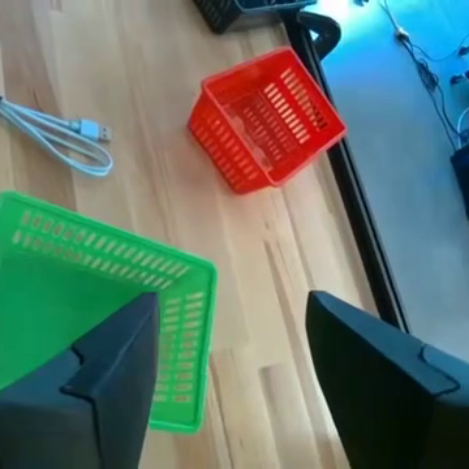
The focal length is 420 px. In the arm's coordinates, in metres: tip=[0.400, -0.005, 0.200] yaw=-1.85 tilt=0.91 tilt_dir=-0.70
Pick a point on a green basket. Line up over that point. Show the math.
Green basket: pixel (59, 267)
Spot straight below the gripper: (65, 385)
Offset right in the picture ≈ -0.017 m
Offset up in the picture ≈ 0.077 m
Picture right, in the arm's axes = (cos(yaw), sin(yaw)) = (cos(-1.85), sin(-1.85)) = (-0.276, -0.961)
Picture up, in the arm's axes = (-sin(yaw), cos(yaw)) = (0.961, -0.276)
Move = offset right * picture right + offset up * picture up = -0.017 * (-0.276, -0.961) + 0.077 * (0.961, -0.276) = (0.079, -0.005) m
New position = tip + move = (0.400, -0.005) + (0.079, -0.005) = (0.479, -0.010) m
Length of the move = sqrt(0.079^2 + (-0.005)^2) = 0.079 m
Lined up already (within 0.02 m)? 0.079 >= 0.02, so no
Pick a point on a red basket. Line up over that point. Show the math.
Red basket: pixel (265, 121)
Spot straight below the gripper: (65, 385)
Offset right in the picture ≈ 0.180 m
Offset up in the picture ≈ 0.291 m
Picture right, in the arm's axes = (cos(yaw), sin(yaw)) = (cos(-1.85), sin(-1.85)) = (-0.276, -0.961)
Picture up, in the arm's axes = (-sin(yaw), cos(yaw)) = (0.961, -0.276)
Move = offset right * picture right + offset up * picture up = 0.180 * (-0.276, -0.961) + 0.291 * (0.961, -0.276) = (0.230, -0.253) m
New position = tip + move = (0.400, -0.005) + (0.230, -0.253) = (0.630, -0.258) m
Length of the move = sqrt(0.230^2 + (-0.253)^2) = 0.342 m
Lined up already (within 0.02 m)? 0.342 >= 0.02, so no
